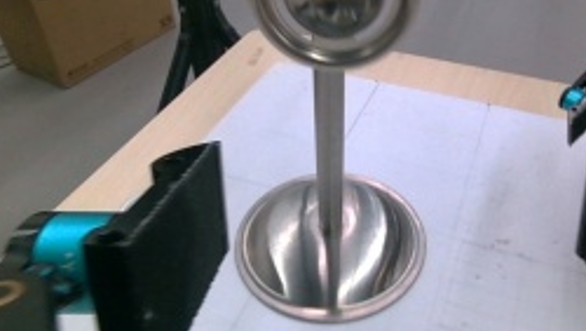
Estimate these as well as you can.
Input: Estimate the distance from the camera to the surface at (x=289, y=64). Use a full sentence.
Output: The range from the camera to the surface at (x=289, y=64) is 23.9 in.
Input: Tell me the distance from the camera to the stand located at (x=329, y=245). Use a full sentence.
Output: From the viewpoint of this photo, the stand located at (x=329, y=245) is 15.4 in away.
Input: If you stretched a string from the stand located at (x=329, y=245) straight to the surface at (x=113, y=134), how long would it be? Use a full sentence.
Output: distance from the stand located at (x=329, y=245) to the surface at (x=113, y=134) is roughly 51.1 in
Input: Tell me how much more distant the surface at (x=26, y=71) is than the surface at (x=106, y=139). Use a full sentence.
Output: Seen from the camera, the surface at (x=26, y=71) lies further off than the surface at (x=106, y=139) by about 11.3 in.
